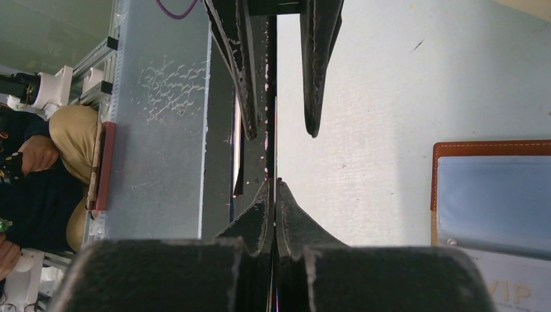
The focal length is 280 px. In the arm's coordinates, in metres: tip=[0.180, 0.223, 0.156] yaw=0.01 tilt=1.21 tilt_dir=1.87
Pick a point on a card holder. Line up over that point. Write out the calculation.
Card holder: at (490, 193)
Where the gripper would land: (369, 201)
Offset right in the image ≈ 0.094 m
Offset up in the image ≈ 0.001 m
Image right, in the arm's axes = (cos(yaw), sin(yaw)) = (cos(0.01), sin(0.01)) = (1.000, 0.010)
Image up, in the arm's axes = (-sin(yaw), cos(yaw)) = (-0.010, 1.000)
Move = offset right × image right + offset up × image up = 0.094 × (1.000, 0.010) + 0.001 × (-0.010, 1.000) = (0.094, 0.002) m
Goal = tip + move = (0.180, 0.223) + (0.094, 0.002) = (0.274, 0.225) m
Distance to move = √(0.094² + 0.002²) = 0.094 m
Lined up before moving (within 0.02 m)? 0.094 ≥ 0.02, so no
